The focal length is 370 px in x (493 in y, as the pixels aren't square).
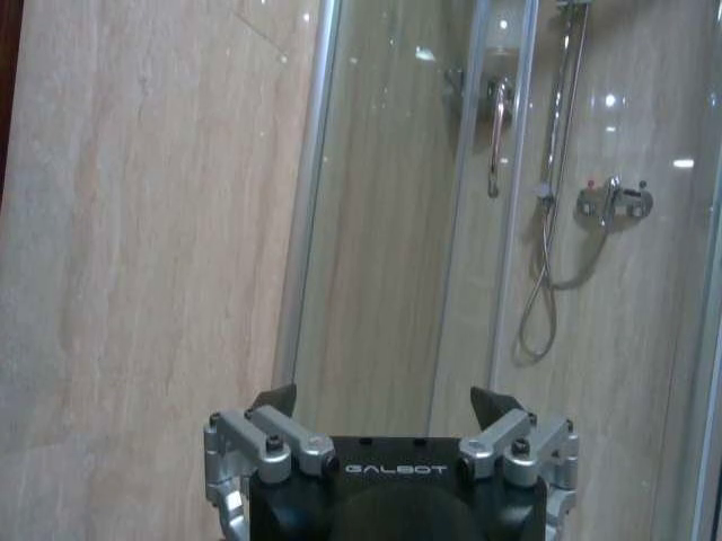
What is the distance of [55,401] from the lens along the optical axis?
551 mm

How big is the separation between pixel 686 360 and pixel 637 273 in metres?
0.223

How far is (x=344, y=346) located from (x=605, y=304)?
927 mm

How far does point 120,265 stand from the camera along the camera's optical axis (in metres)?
0.598

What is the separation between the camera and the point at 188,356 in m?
0.699

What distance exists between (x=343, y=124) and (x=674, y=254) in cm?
104.9

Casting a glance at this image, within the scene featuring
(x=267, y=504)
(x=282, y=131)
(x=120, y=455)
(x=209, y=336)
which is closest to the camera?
(x=267, y=504)

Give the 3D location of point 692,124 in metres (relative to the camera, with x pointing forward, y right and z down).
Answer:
(1.133, 1.010, -0.348)

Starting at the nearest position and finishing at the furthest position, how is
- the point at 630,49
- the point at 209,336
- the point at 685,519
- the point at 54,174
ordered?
1. the point at 54,174
2. the point at 209,336
3. the point at 685,519
4. the point at 630,49

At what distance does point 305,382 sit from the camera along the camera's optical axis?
0.830m

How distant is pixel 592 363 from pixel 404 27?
99.0 centimetres

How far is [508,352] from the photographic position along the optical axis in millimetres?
1339

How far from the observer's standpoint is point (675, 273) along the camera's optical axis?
1.113 m

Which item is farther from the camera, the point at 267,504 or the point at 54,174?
the point at 54,174

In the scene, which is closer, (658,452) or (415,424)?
(415,424)

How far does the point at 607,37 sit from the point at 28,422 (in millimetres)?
1711

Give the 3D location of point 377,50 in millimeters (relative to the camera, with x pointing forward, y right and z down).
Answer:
(816, 32, -373)

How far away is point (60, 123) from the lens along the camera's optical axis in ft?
1.720

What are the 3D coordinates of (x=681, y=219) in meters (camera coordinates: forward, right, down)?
(1.119, 0.969, -0.129)

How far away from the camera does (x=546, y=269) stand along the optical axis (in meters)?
1.303

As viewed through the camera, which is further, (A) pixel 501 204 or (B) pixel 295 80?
(B) pixel 295 80

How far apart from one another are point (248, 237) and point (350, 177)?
23.7cm

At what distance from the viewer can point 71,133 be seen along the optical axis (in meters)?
0.536
